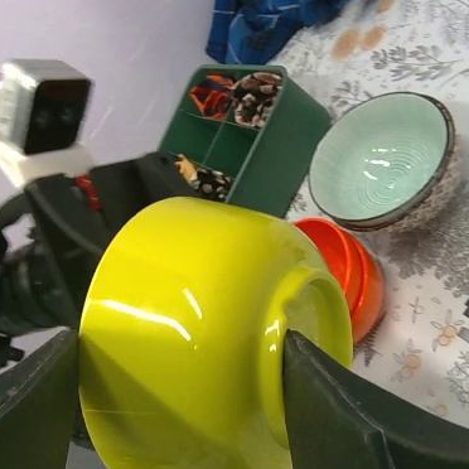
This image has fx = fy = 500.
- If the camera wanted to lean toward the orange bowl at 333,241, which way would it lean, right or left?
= right
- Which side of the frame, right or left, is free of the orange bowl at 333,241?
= left
